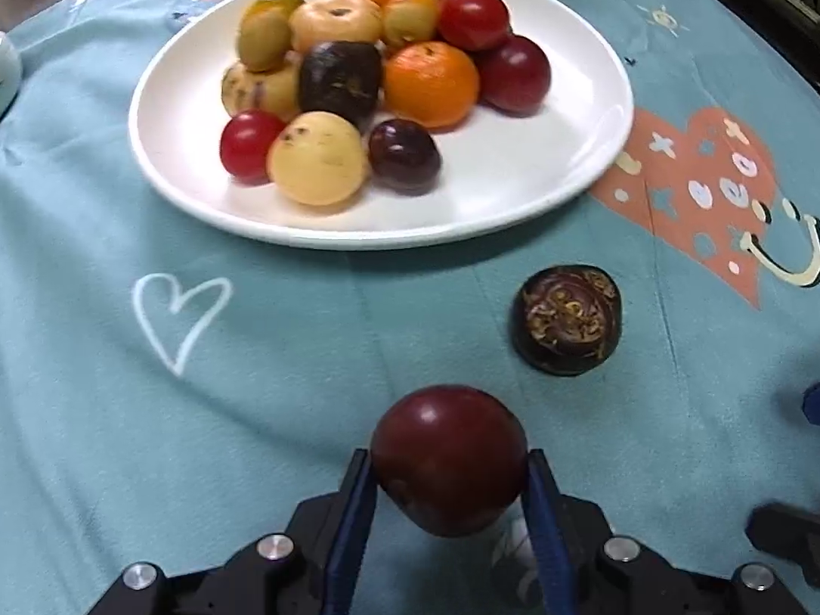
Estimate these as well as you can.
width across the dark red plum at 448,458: 35 mm
